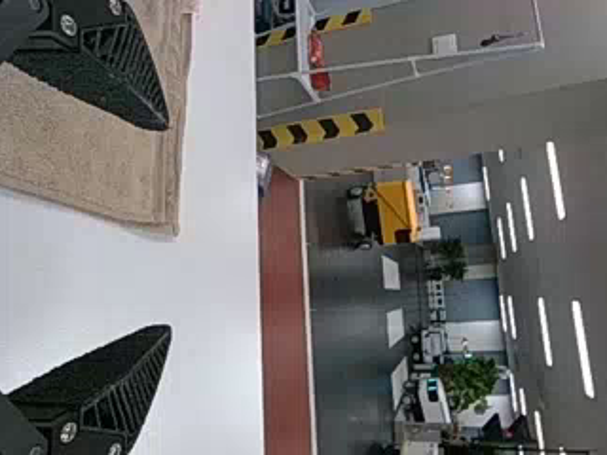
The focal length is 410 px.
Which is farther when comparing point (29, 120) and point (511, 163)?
point (511, 163)

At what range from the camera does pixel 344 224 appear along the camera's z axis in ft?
15.201

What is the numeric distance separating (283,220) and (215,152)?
246.2 centimetres

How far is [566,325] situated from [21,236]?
7327 mm

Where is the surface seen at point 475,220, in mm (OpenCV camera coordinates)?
(6071, -236, 14167)

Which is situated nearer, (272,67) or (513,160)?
(272,67)

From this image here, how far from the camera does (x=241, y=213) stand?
57.5cm

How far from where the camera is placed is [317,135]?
91.74 inches

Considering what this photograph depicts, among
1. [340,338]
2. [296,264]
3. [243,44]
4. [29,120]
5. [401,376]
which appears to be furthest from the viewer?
[401,376]

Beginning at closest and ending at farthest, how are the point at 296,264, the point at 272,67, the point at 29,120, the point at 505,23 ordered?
the point at 29,120
the point at 505,23
the point at 272,67
the point at 296,264

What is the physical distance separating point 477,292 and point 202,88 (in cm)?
1542.7

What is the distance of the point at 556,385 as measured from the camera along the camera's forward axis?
7.114 meters

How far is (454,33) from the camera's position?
6.903ft

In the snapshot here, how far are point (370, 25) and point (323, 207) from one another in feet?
6.329

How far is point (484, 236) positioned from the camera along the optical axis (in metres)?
14.029

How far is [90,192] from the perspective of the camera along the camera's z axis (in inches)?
13.16

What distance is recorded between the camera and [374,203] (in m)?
4.724

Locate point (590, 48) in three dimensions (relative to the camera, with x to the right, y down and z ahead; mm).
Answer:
(1360, -850, 1843)

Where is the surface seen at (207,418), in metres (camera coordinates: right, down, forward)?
(-0.103, 0.206, 0.452)

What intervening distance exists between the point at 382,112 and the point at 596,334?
4.512 m

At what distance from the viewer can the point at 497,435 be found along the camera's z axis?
559.1 cm

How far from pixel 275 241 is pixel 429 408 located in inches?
203.23

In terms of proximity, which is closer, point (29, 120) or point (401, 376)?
point (29, 120)
